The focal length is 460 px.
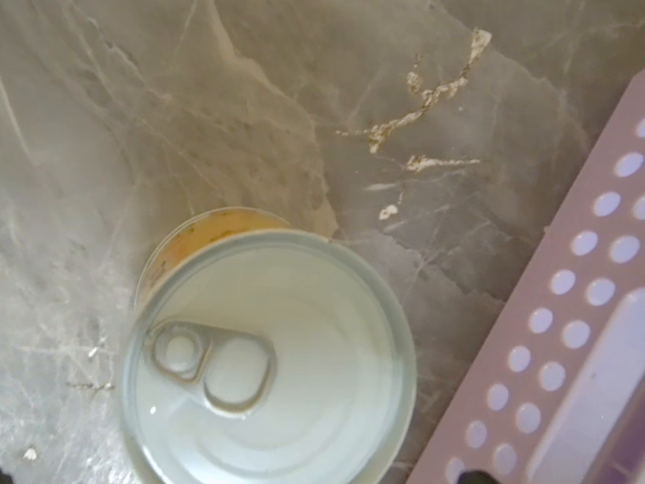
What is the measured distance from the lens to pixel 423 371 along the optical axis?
0.652 feet

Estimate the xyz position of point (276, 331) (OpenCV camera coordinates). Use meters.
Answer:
(-0.012, 0.021, 0.114)

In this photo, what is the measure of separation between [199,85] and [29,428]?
13.2 centimetres

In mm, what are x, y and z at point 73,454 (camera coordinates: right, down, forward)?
(-93, 75, 156)

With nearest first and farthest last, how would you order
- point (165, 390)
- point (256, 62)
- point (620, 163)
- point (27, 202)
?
point (165, 390), point (27, 202), point (256, 62), point (620, 163)

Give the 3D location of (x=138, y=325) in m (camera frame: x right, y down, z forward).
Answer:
(-0.044, 0.018, 0.103)

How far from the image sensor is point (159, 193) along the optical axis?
0.508 ft

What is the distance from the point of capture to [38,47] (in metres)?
0.14

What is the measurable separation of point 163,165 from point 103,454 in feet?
0.34

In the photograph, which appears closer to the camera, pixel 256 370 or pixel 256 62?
pixel 256 370

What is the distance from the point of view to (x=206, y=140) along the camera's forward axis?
0.519 feet

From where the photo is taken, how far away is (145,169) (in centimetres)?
15.2

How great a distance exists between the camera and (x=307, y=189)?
0.17m

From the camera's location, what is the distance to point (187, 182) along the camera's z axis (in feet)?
0.52

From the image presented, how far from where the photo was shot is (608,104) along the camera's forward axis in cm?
20.9

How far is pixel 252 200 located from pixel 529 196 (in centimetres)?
11.1

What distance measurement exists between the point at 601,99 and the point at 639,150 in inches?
1.35

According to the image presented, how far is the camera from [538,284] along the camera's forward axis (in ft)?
0.63

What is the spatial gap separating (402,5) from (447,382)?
13.8cm

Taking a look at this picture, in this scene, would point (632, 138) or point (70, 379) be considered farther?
point (632, 138)

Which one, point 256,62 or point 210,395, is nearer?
point 210,395

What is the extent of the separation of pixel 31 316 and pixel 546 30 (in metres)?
0.22

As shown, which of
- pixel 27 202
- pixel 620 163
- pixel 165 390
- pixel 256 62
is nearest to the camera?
pixel 165 390
